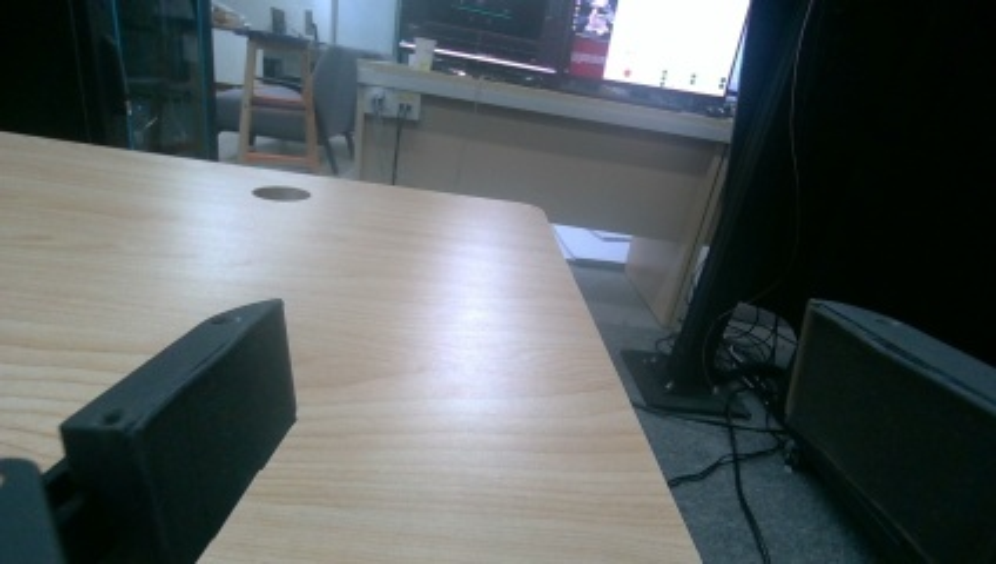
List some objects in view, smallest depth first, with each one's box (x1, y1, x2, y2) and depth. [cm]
- wooden desk: [0, 134, 698, 564]; 22.4 cm
- black monitor stand: [620, 350, 749, 418]; 142.9 cm
- wooden desk: [357, 61, 733, 327]; 167.1 cm
- grey chair: [216, 45, 385, 174]; 207.7 cm
- computer monitor: [566, 0, 749, 106]; 214.1 cm

